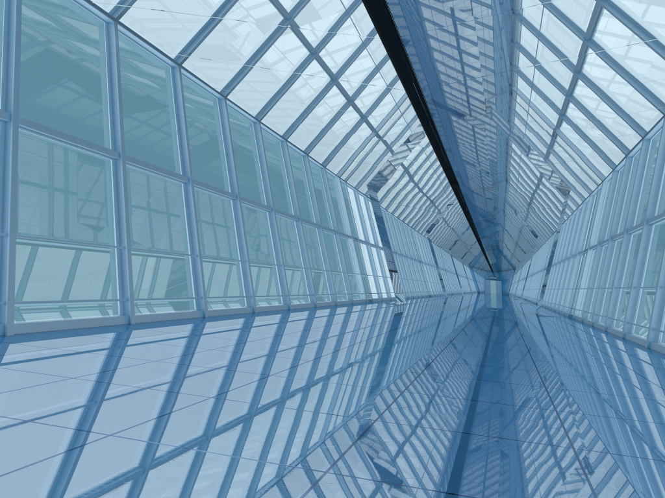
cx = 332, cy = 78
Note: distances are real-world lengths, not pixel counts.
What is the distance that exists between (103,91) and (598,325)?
41.8 metres

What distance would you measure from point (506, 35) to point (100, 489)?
6.36m

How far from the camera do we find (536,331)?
10978mm

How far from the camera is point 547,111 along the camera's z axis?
10.4 meters

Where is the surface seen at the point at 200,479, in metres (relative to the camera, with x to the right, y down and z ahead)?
(-0.48, 1.47, 2.01)

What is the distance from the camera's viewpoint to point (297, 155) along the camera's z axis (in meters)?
37.5

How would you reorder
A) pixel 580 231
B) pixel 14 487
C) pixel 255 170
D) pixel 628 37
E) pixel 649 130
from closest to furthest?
pixel 14 487
pixel 628 37
pixel 649 130
pixel 580 231
pixel 255 170

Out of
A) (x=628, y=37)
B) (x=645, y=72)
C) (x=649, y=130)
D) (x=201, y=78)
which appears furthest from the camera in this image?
(x=649, y=130)

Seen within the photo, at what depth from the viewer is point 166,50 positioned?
1003 cm

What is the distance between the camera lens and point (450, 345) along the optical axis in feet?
23.6

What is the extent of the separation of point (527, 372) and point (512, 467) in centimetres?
325

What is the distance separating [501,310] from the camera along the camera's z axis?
20924 mm

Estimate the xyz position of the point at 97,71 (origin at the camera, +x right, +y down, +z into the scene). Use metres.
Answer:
(-20.20, -0.54, 47.17)

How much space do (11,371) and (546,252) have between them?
124 feet

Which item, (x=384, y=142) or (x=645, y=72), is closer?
(x=645, y=72)

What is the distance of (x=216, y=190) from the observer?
35.6ft

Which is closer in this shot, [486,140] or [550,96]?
[550,96]

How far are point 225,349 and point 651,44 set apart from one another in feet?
23.0

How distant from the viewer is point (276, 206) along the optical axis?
3343cm

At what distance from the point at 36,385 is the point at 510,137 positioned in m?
10.3

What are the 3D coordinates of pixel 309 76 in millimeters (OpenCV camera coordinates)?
(-388, -18, 9265)

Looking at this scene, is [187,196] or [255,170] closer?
[187,196]

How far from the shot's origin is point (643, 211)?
77.7 ft
